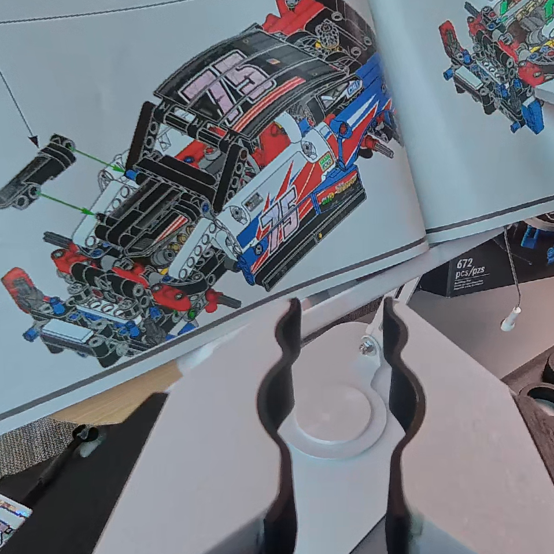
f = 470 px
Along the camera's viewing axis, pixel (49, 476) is 35.6 centimetres out.
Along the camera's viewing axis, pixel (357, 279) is 22.6 centimetres out.
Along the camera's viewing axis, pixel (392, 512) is 6.6 centimetres out.
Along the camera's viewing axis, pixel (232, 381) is 9.8 centimetres out.
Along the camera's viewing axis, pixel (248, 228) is 20.7 centimetres out.
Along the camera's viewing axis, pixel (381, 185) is 22.2 centimetres out.
